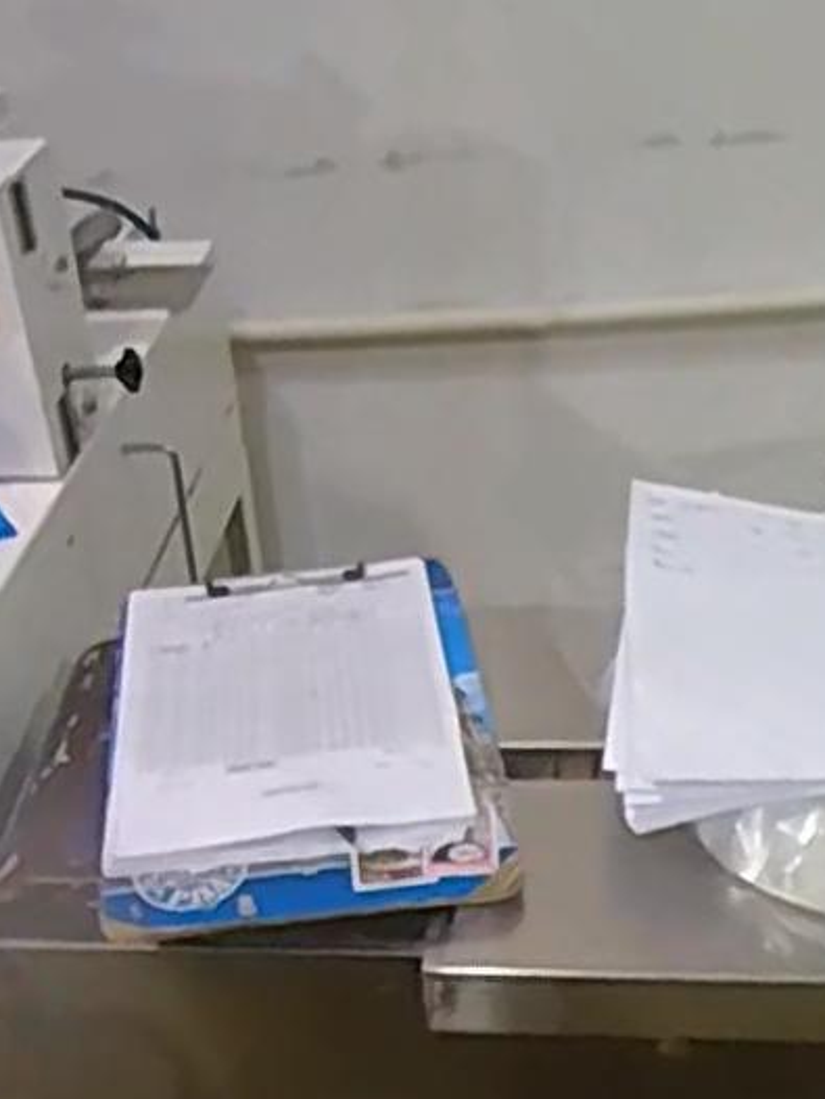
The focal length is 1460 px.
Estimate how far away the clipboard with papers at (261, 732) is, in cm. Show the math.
Opposite edges: (108, 779), (505, 779)
Physical span ≈ 25.9 cm
Span in the image = 505 − 108 = 397 px
Depth = focal length × physical span ÷ span in the image = 1460 × 25.9 ÷ 397 = 95.2 cm
